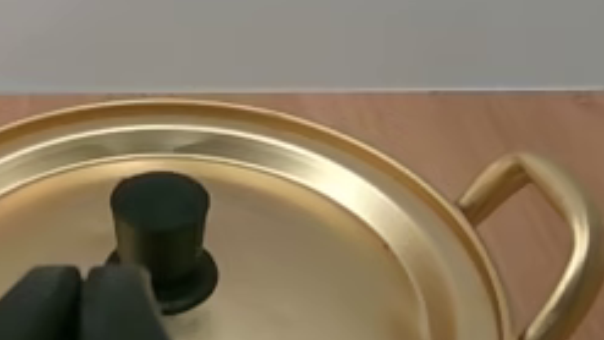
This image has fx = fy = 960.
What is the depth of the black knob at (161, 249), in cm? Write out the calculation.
True size ≈ 3.2 cm
Edge pixels: (154, 172), (168, 313)
Size in the image = √((168 − 154)² + (313 − 172)²) = 142 px
Depth = focal length × true size / size in the image = 960 × 3.2 / 142 = 21.6 cm
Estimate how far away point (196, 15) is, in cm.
43.3
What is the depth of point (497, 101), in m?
0.436
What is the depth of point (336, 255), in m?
0.245
